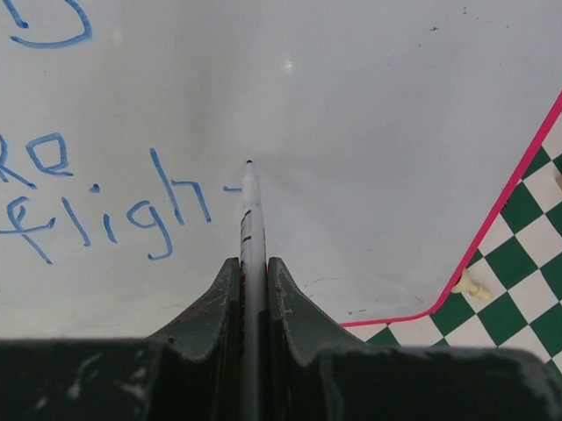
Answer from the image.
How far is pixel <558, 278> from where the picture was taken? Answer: 0.361 meters, roughly.
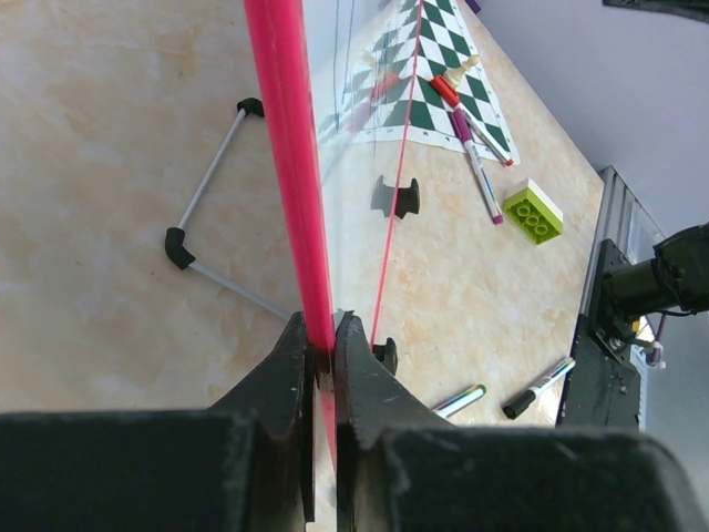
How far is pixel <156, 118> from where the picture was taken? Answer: 0.305 meters, roughly.
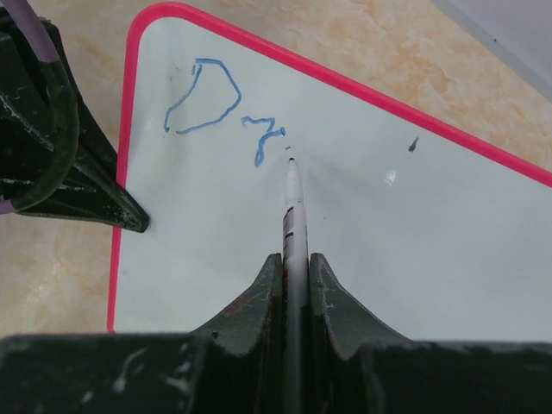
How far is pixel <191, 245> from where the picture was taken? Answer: 0.251 meters, roughly.
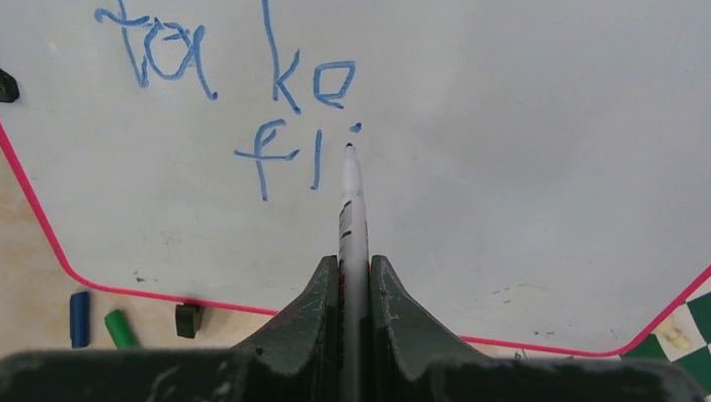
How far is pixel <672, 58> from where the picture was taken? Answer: 0.184 meters, roughly.
